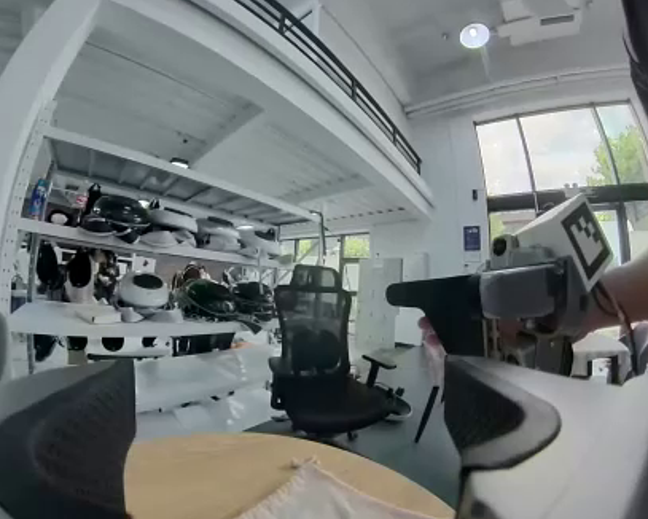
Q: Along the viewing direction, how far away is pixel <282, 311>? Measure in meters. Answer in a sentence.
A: The camera is separated from pixel <282, 311> by 1.45 meters.
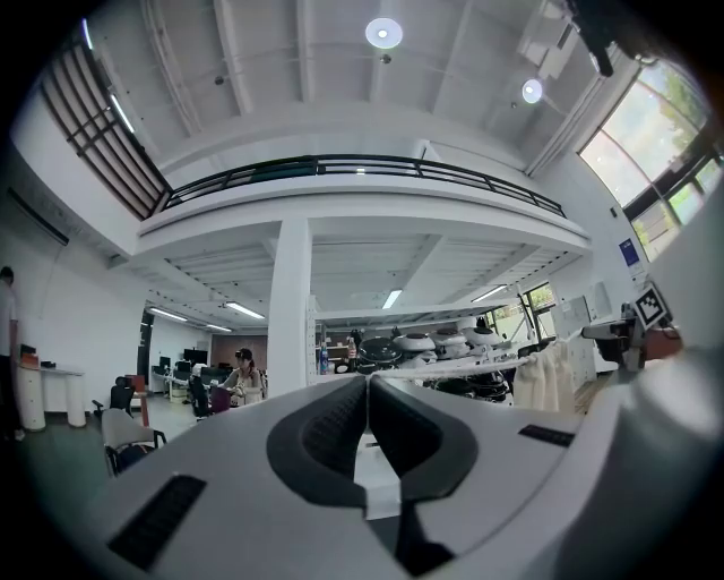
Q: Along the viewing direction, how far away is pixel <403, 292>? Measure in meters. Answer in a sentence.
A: The camera is separated from pixel <403, 292> by 3.42 meters.
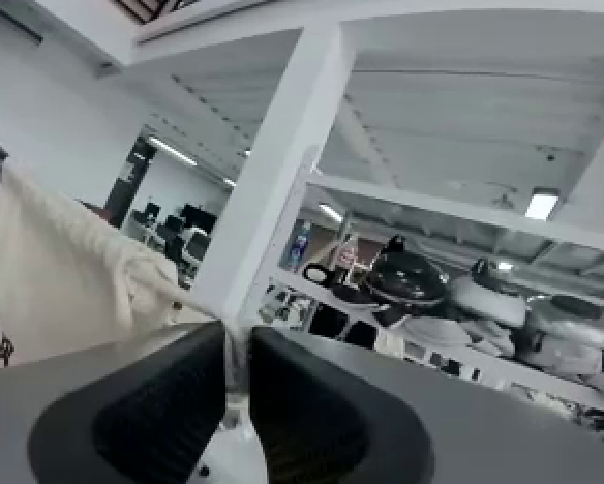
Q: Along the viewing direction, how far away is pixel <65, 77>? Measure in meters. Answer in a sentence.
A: The camera is separated from pixel <65, 77> by 2.92 meters.
